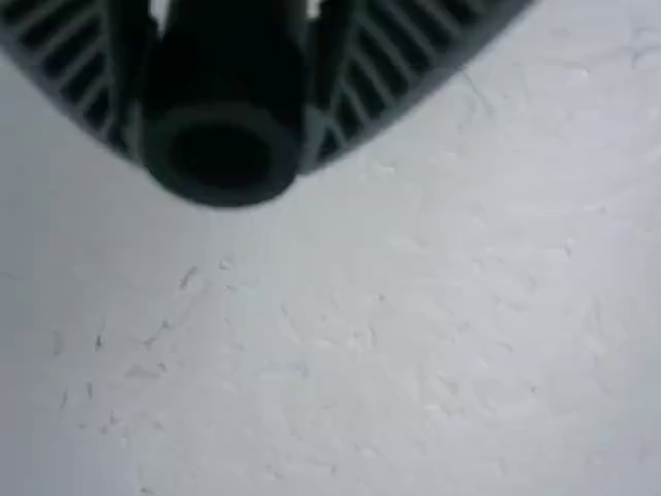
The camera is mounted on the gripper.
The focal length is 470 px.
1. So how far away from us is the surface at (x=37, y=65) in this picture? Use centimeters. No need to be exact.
7 cm.
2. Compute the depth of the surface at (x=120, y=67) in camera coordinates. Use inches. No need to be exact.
3 in.
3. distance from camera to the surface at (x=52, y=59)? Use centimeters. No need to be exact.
7 cm.
